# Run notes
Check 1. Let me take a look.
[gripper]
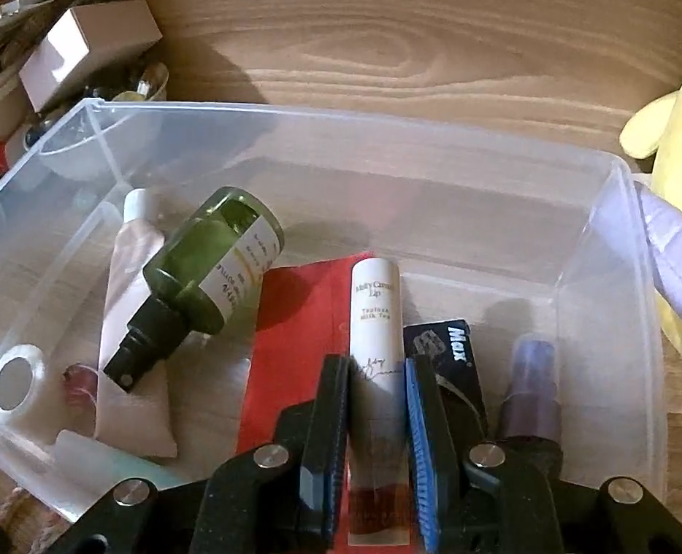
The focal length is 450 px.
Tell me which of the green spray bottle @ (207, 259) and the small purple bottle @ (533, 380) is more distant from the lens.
green spray bottle

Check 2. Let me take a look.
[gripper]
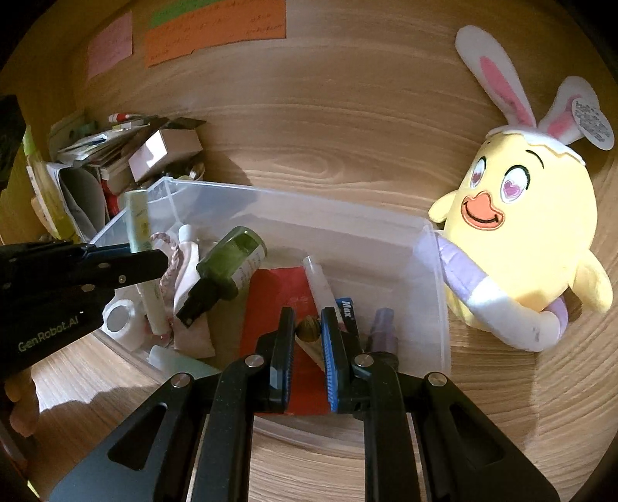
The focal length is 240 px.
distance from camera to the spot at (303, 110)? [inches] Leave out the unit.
8.6

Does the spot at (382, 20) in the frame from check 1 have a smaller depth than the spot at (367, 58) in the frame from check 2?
no

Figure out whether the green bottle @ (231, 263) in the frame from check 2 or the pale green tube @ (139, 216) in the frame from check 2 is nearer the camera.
pale green tube

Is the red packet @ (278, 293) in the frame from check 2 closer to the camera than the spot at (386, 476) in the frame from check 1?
no

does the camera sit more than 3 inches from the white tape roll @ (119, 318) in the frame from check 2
yes

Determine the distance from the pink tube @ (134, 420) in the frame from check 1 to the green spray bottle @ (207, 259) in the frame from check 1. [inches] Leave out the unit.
2.8

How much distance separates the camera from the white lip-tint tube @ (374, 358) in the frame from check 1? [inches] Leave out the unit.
4.6

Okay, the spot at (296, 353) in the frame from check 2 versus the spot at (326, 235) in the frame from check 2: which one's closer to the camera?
spot at (296, 353) in the frame from check 2

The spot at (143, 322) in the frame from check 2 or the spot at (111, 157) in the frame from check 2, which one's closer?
spot at (143, 322) in the frame from check 2

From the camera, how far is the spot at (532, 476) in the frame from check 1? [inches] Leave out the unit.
2.8

